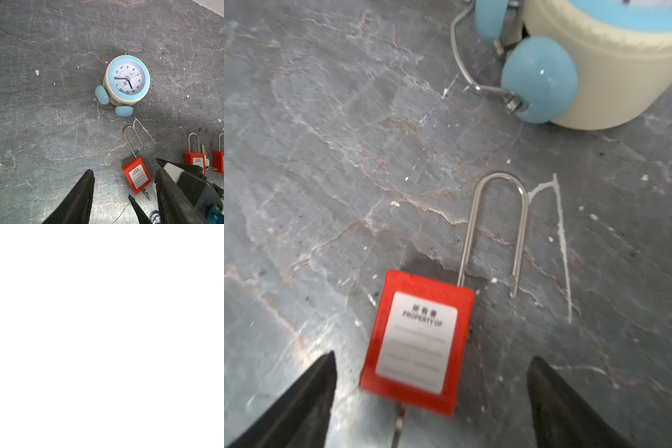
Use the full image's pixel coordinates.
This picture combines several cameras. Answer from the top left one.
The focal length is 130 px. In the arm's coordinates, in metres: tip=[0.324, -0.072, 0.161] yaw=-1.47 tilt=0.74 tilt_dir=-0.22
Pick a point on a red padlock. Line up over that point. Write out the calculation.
Red padlock: at (136, 178)
Spot straight below the gripper: (101, 154)
Offset right in the picture ≈ 0.062 m
Offset up in the picture ≈ -0.039 m
Picture right, in the arm's axes = (cos(yaw), sin(yaw)) = (cos(-1.47), sin(-1.47)) = (0.101, -0.995)
Picture up, in the arm's axes = (-sin(yaw), cos(yaw)) = (0.995, 0.101)
Move = offset right * picture right + offset up * picture up = 0.062 * (0.101, -0.995) + (-0.039) * (0.995, 0.101) = (-0.033, -0.066) m
Target = tip + move = (0.324, -0.072) + (-0.033, -0.066) = (0.291, -0.138) m
Length of the move = sqrt((-0.033)^2 + (-0.066)^2) = 0.074 m
Lined up already (within 0.02 m)? 0.074 >= 0.02, so no
